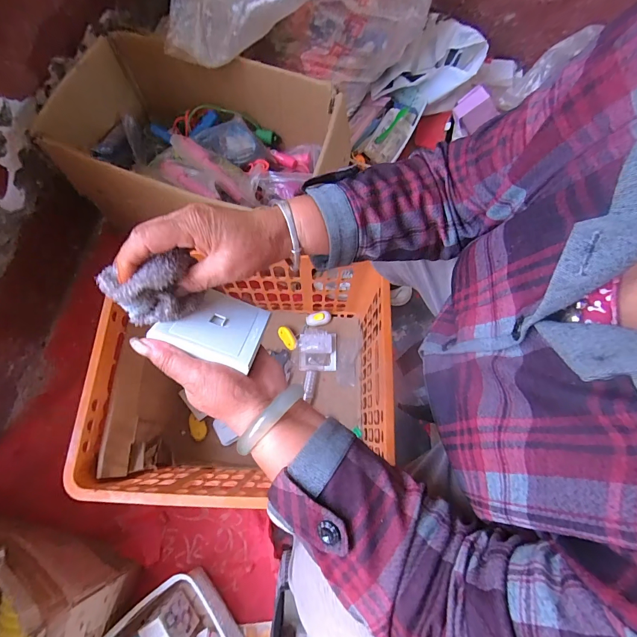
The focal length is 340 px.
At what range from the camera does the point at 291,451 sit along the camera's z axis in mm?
265

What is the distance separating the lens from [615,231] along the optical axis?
0.164 m

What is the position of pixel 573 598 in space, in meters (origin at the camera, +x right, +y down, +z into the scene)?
(0.125, 0.137, 0.167)

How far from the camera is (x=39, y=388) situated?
831 mm

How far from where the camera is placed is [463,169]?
0.313 meters

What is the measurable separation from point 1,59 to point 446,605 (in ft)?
3.462

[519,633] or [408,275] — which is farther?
[408,275]

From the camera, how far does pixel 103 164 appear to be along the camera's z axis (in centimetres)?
62.4

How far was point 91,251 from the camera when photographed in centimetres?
93.6

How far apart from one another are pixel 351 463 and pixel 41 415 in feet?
2.882

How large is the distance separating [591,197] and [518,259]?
6.0 cm

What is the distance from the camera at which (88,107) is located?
76.9 cm

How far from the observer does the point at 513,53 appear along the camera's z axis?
1.033m

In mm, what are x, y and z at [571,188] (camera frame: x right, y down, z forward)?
(149, -76, 201)

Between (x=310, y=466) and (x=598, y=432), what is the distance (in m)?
0.180

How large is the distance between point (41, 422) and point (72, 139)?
0.652 metres

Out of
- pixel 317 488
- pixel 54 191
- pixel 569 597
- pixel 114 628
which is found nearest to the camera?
pixel 569 597

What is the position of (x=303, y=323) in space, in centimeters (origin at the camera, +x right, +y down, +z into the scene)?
(-3.8, 1.3, 84.0)

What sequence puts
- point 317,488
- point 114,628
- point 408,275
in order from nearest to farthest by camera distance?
point 317,488
point 408,275
point 114,628

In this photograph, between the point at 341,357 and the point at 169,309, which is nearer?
the point at 169,309

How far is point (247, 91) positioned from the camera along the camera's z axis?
0.795 metres

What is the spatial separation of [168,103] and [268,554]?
111.4 centimetres

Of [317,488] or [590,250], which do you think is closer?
[590,250]
